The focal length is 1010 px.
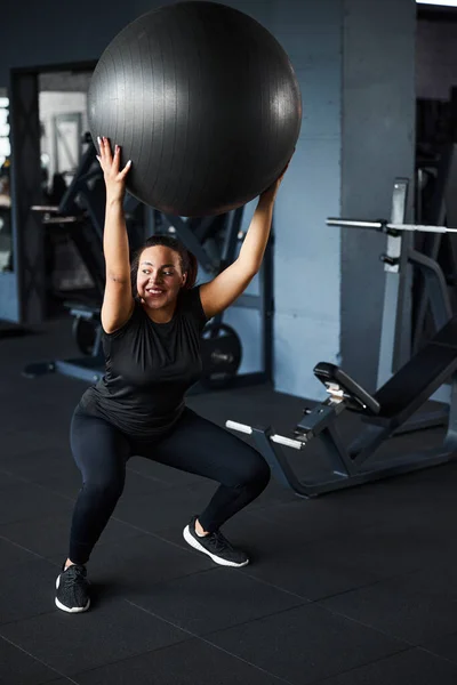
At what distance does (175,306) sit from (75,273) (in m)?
6.20

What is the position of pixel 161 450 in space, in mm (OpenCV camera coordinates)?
(-167, 270, 2533)

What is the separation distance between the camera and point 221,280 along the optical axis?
2494mm

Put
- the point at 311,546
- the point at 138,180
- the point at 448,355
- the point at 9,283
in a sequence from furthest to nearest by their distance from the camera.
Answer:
1. the point at 9,283
2. the point at 448,355
3. the point at 311,546
4. the point at 138,180

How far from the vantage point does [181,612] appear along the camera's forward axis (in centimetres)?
239

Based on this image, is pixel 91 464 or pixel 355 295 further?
pixel 355 295

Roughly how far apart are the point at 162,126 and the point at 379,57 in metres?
2.91

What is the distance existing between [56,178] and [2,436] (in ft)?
15.1

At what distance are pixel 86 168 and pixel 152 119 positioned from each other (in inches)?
134

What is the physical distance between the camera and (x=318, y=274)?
15.1ft

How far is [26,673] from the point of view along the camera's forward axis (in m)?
2.08

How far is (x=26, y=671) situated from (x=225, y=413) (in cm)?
244

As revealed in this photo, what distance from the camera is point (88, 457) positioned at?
240 centimetres

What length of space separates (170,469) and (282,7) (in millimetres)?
2214

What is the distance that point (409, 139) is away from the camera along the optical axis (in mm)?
4648

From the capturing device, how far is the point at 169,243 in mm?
2443

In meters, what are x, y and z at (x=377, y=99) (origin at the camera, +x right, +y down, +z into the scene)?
(0.66, -1.08, 4.50)

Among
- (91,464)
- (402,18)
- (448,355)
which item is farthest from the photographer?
(402,18)

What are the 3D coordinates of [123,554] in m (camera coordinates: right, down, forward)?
(-0.29, 0.58, 2.79)

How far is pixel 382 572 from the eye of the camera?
8.73 feet

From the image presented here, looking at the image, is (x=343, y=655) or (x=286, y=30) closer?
(x=343, y=655)

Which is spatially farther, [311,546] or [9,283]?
[9,283]

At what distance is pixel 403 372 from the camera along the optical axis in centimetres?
361
